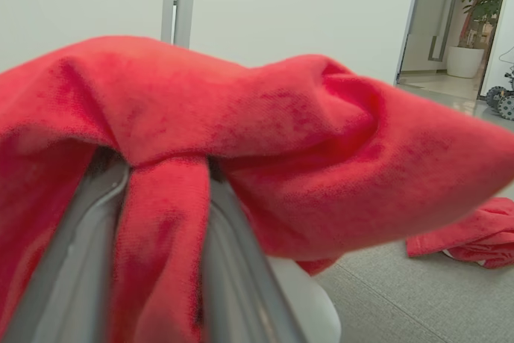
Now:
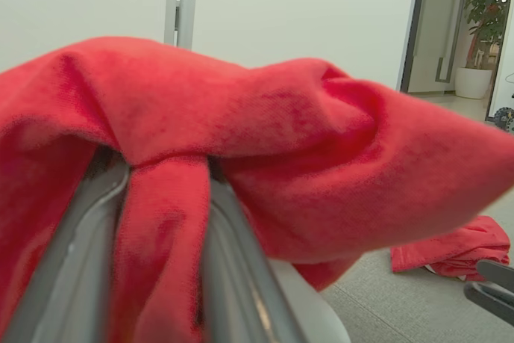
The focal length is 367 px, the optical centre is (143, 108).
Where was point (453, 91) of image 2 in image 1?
[445, 70]
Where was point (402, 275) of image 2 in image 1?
[418, 260]
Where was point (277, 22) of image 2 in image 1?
out of view
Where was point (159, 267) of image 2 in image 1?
on the gripper
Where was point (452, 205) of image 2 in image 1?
on the gripper
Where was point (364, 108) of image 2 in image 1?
on the gripper
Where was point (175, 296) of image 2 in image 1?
on the gripper
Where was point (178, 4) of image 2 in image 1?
out of view
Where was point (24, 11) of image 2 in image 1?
out of view
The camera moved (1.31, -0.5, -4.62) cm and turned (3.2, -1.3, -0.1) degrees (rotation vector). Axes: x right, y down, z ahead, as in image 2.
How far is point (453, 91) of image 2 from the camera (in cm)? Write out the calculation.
In image 1: (445, 70)
Lens distortion: too large to triangulate
Depth ≈ 414.2 cm
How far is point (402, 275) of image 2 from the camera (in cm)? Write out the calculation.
In image 1: (418, 260)
Lens distortion: too large to triangulate
Depth ≈ 50.2 cm
